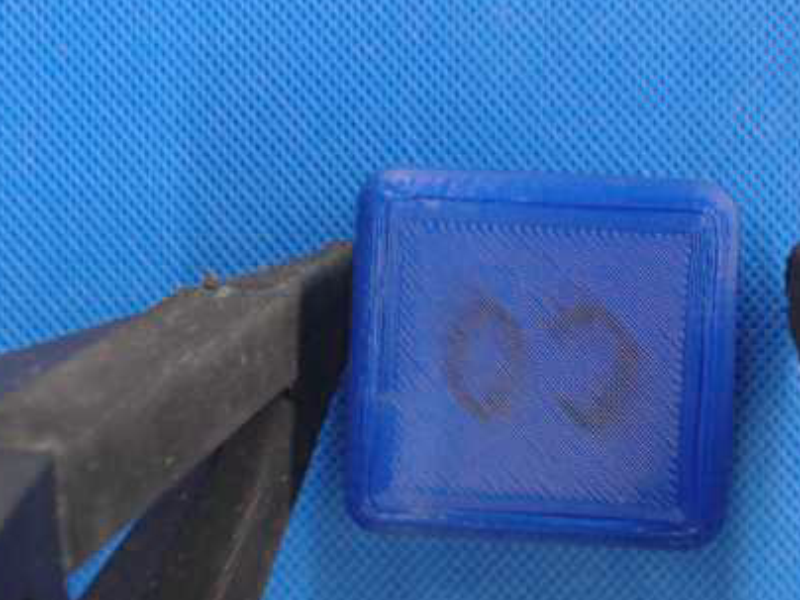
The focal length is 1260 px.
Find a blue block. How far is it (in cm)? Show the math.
Location: (545, 353)
Endpoints: (352, 348), (732, 364)
Apparent size = √((732 - 352)² + (364 - 348)²) = 380 px
Real size ≈ 4.3 cm
Depth = focal length · real size / apparent size = 1260 · 4.3 / 380 = 14.3 cm
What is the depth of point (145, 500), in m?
0.103
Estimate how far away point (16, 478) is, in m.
0.091
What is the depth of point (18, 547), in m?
0.089
